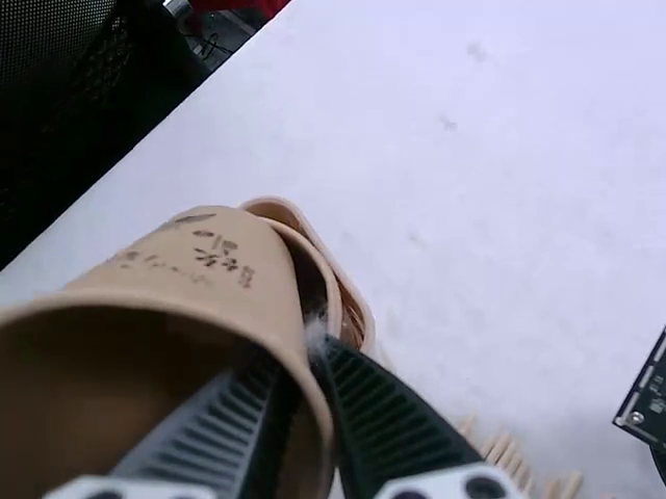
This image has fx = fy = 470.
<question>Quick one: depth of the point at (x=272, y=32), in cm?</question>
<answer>Roughly 41.0 centimetres.</answer>
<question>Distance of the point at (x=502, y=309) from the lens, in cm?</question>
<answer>Roughly 30.2 centimetres.</answer>
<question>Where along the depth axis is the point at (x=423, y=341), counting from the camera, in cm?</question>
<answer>Roughly 30.5 centimetres.</answer>
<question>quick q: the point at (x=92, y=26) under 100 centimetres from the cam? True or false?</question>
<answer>True.</answer>
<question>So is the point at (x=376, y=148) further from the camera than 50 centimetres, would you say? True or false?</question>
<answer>False.</answer>
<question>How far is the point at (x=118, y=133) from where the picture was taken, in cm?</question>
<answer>Roughly 65.8 centimetres.</answer>
